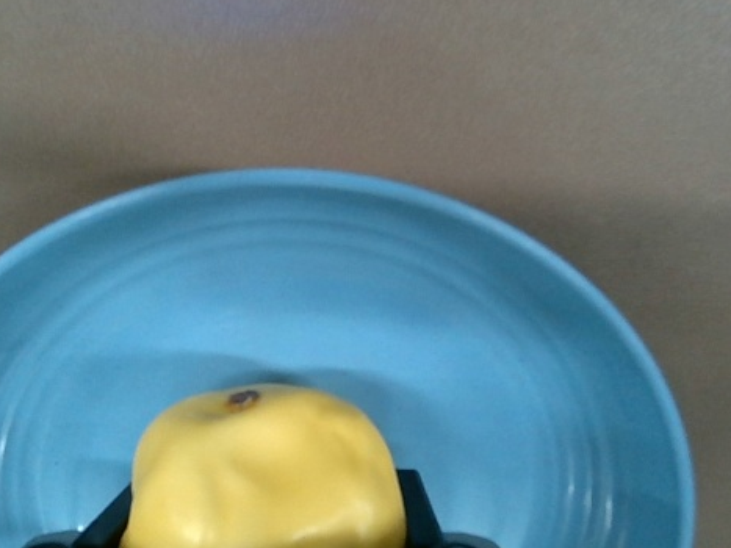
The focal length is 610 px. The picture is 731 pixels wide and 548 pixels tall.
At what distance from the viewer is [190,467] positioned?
0.116 meters

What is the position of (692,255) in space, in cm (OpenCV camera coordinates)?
(8.1, -0.4, 15.6)

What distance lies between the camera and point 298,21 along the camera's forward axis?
13.1 centimetres

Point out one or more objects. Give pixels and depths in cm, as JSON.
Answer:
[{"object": "plate", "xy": [285, 293], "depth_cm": 14.2}, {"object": "potato", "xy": [263, 520], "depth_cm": 11.1}]

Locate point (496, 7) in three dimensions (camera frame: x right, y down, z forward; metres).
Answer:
(0.028, -0.058, 0.134)

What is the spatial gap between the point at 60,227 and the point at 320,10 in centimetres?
7.1

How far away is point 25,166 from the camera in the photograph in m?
0.133

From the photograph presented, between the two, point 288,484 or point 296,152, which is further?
point 296,152

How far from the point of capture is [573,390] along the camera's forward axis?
153mm

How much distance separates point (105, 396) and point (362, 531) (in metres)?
0.073

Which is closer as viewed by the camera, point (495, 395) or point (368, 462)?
point (368, 462)

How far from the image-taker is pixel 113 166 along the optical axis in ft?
0.444

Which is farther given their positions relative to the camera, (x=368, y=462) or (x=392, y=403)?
(x=392, y=403)

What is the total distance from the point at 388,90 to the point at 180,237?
0.057m

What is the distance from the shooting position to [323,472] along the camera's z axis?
0.385ft

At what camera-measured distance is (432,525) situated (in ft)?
0.418

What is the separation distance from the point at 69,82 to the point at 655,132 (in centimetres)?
13.4

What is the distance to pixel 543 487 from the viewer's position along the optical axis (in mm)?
162
